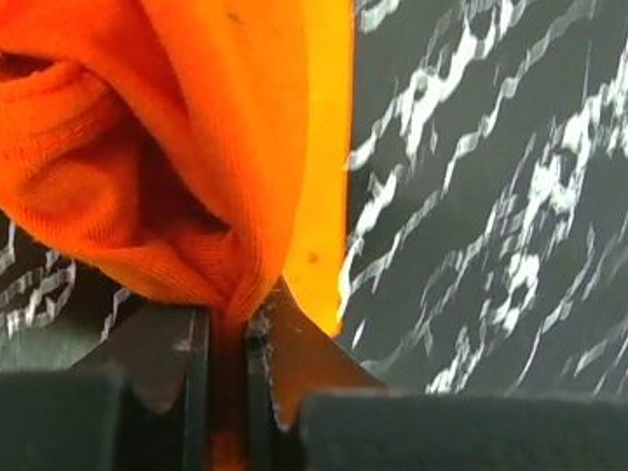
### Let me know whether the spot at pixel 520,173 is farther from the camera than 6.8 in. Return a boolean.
true

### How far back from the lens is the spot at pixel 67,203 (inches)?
Roughly 4.2 in.

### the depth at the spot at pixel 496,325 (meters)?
Maybe 0.402 m.

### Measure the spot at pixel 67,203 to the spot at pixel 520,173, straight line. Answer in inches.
Roughly 12.4 in in a straight line.

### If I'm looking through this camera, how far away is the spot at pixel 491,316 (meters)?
It's about 0.397 m away.

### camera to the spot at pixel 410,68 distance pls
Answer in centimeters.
32.4 cm from the camera.

